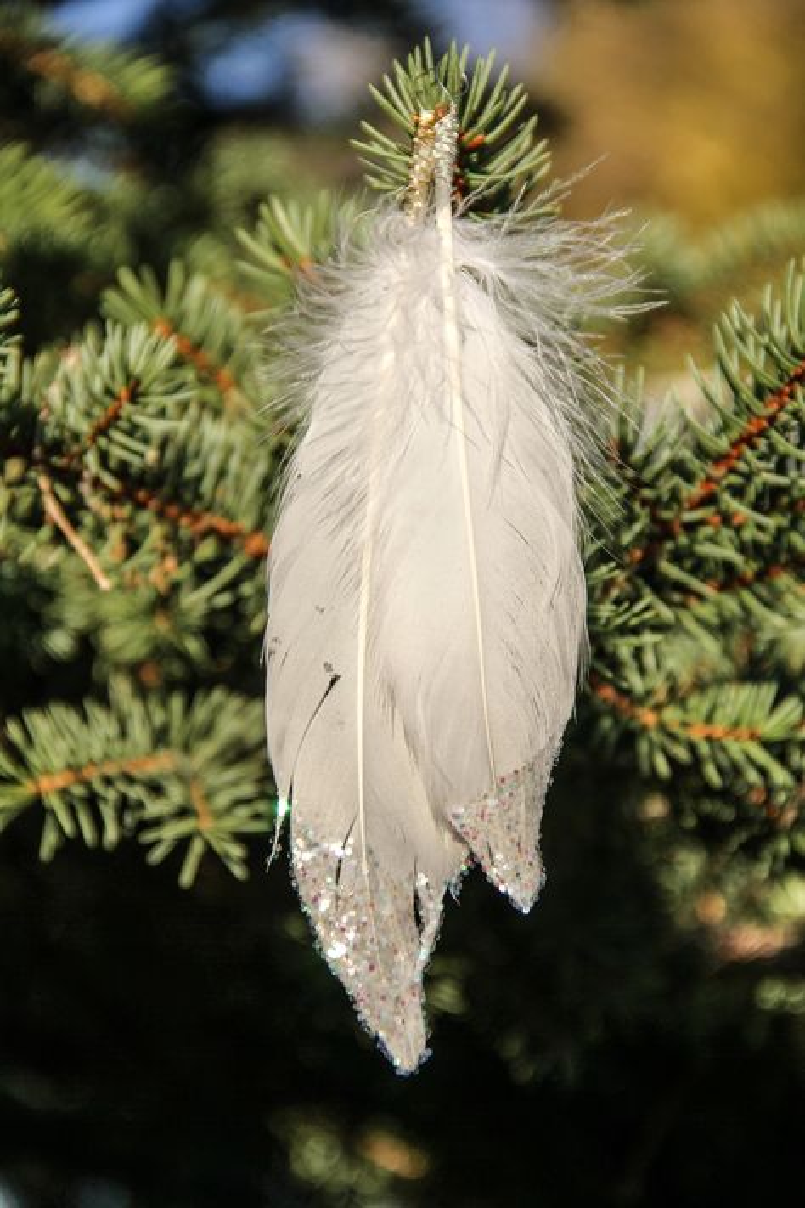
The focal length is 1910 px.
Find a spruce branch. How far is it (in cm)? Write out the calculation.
Pixel: (481, 126)
Opposite edges: (371, 87), (546, 174)
Size in pixels = sqrt((546 - 371)^2 + (174 - 87)^2) = 195 px
True size ≈ 3.1 cm
Depth = focal length * true size / size in pixels = 1910 * 3.1 / 195 = 30.4 cm
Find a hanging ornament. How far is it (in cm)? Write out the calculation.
Pixel: (428, 549)
Opposite edges: (386, 1050), (488, 65)
Size in pixels = sqrt((488 - 386)^2 + (1050 - 65)^2) = 990 px
True size ≈ 15.2 cm
Depth = focal length * true size / size in pixels = 1910 * 15.2 / 990 = 29.3 cm
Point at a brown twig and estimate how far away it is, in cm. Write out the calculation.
Pixel: (669, 722)
Opposite edges: (593, 692), (758, 741)
Size in pixels = sqrt((758 - 593)^2 + (741 - 692)^2) = 172 px
True size ≈ 3.0 cm
Depth = focal length * true size / size in pixels = 1910 * 3.0 / 172 = 33.3 cm
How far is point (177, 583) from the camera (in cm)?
35.5
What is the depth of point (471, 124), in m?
0.302
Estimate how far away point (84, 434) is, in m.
0.321
